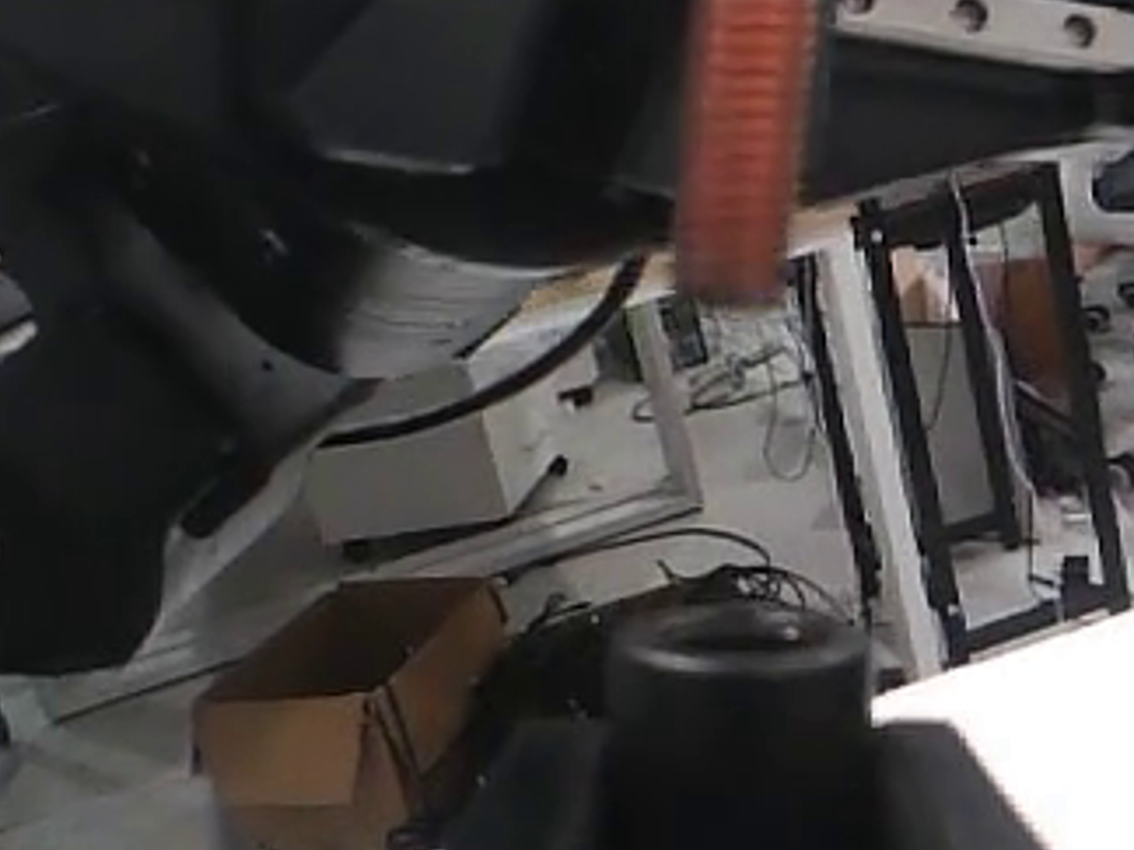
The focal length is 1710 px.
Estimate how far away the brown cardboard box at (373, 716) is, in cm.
223.1
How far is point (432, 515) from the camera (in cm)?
331.3
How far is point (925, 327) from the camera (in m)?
2.661
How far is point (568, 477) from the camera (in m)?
3.485
